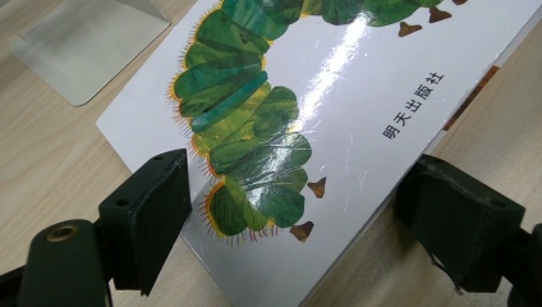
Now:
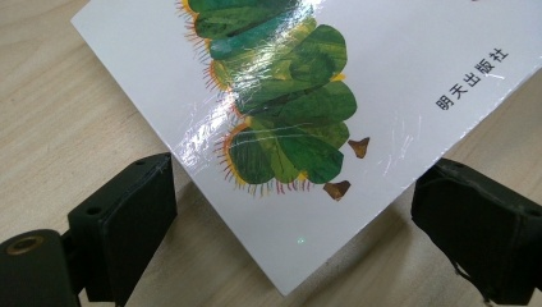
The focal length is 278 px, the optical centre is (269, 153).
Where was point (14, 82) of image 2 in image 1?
[57, 176]
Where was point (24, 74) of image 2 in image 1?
[64, 169]
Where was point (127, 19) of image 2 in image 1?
[124, 112]
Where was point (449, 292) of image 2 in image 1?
out of view
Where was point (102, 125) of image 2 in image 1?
hidden
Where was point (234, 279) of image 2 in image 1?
out of view
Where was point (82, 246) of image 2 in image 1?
on the gripper
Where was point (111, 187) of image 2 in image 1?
on the gripper
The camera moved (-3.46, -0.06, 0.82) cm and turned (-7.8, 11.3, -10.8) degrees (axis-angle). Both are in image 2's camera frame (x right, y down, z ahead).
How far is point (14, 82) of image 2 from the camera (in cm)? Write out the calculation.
Same point in image 1: (57, 176)
Lens distortion: small
Without the rotation = (57, 176) rotated by (7.8, -11.3, 10.8) degrees = (-46, 84)
Parallax in x = -46 - 14 = -60 px
Pixels from centre = -46 - 269 = -315 px
Depth = (focal length * move right - pixels from centre * move ahead) / parallax = (278 * (-3.46) - (-315) * 0.82) / (-60) = (-961.88 - (-258.3)) / (-60) = -703.58 / (-60) = 11.7 cm
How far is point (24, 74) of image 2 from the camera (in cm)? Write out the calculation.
Same point in image 1: (64, 169)
Lens distortion: small
Without the rotation = (64, 169) rotated by (7.8, -11.3, 10.8) degrees = (-35, 78)
Parallax in x = -35 - 24 = -59 px
Pixels from centre = -35 - 269 = -304 px
Depth = (focal length * move right - pixels from centre * move ahead) / parallax = (278 * (-3.46) - (-304) * 0.82) / (-59) = (-961.88 - (-249.28)) / (-59) = -712.6 / (-59) = 12.1 cm
